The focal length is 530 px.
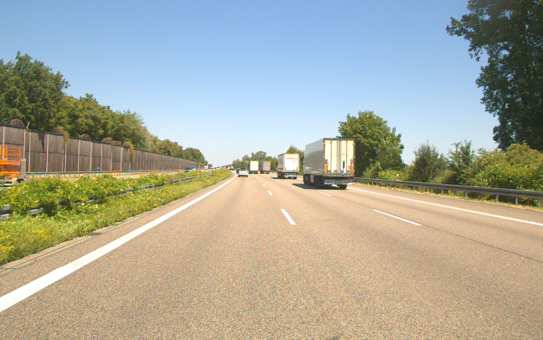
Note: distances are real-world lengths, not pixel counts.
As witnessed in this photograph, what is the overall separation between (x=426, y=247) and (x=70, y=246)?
23.2 feet

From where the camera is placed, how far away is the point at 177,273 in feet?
25.5

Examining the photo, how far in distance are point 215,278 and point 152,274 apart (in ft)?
3.19

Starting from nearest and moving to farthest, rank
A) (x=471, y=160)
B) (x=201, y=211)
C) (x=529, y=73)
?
(x=201, y=211)
(x=471, y=160)
(x=529, y=73)

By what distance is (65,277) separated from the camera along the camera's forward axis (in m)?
7.42

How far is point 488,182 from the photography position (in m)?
29.8

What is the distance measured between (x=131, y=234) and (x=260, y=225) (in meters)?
3.77

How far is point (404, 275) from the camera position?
765 cm

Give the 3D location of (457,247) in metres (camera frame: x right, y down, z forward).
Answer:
(3.74, 1.49, 10.55)

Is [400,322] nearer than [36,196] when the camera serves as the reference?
Yes

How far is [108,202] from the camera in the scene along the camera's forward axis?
18056 millimetres

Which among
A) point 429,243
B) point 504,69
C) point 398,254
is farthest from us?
point 504,69

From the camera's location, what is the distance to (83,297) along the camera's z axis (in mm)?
6321

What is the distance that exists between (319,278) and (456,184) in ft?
86.8

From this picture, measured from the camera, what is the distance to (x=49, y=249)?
10.1m

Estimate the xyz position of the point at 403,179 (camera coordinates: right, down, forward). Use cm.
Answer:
(1208, 80, 4788)

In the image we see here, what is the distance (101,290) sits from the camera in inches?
263

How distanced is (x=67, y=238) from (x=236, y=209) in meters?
9.32

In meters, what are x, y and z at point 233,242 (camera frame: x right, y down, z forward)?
(-0.79, 1.44, 11.05)

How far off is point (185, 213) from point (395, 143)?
4431 cm

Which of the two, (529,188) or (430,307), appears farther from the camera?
(529,188)

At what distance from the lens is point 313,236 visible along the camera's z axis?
12.2 meters
